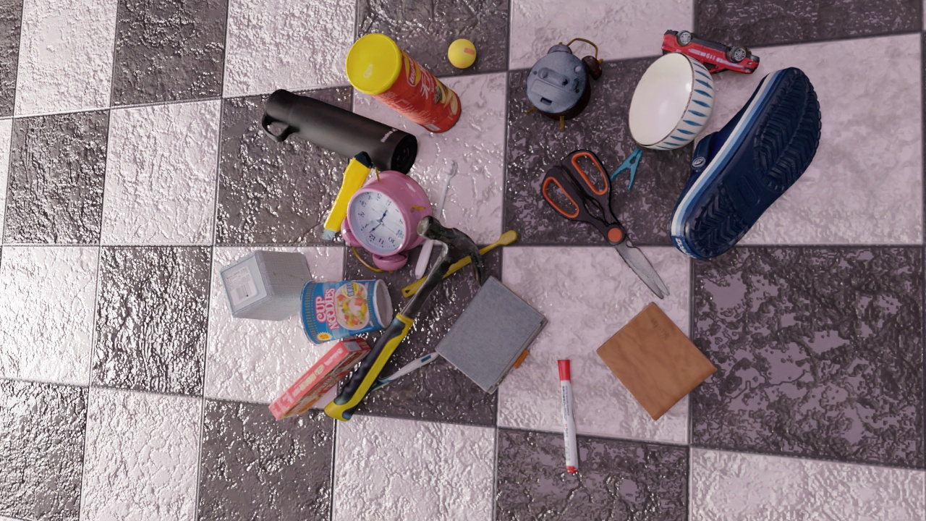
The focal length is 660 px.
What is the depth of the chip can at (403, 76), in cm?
87.5
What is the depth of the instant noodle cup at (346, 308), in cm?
95.6
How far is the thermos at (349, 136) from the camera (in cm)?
99.2
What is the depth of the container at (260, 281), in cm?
99.1
